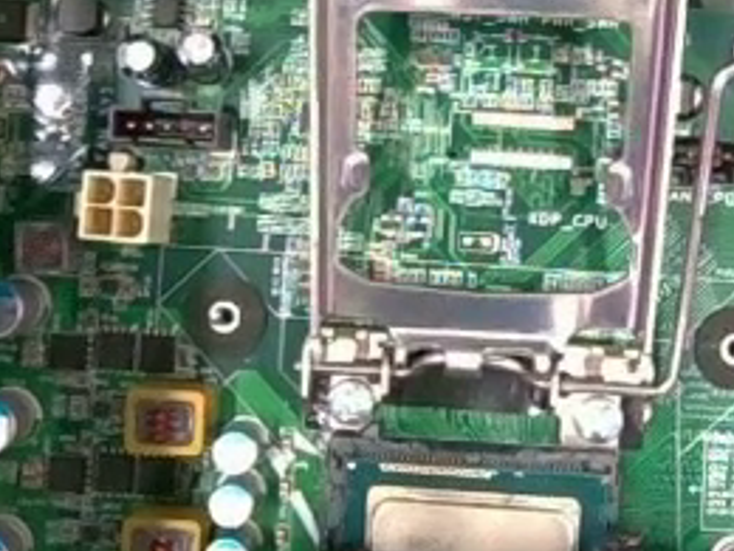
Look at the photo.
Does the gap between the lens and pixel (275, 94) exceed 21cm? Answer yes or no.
No.

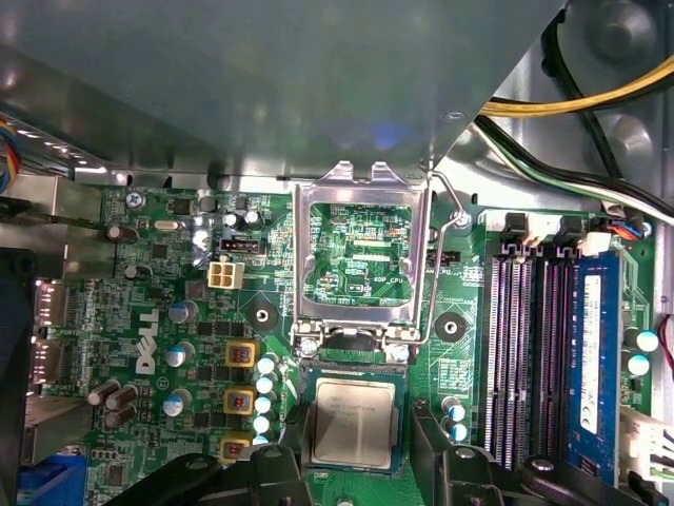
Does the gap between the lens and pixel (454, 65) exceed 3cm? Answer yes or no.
Yes.

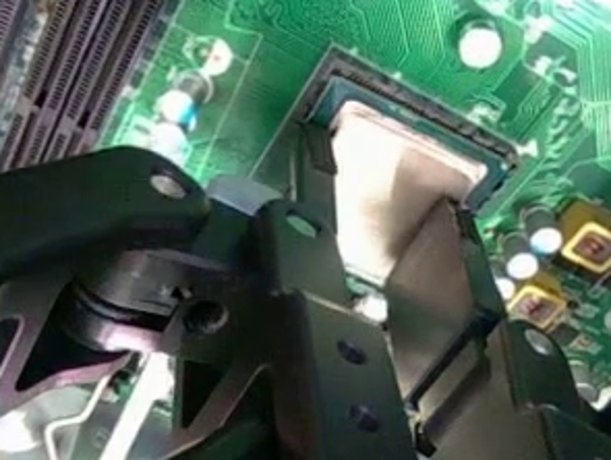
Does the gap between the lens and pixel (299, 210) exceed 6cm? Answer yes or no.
Yes.

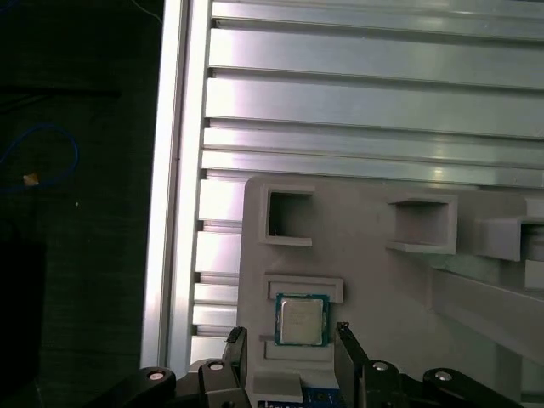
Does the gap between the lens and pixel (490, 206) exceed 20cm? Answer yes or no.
Yes.

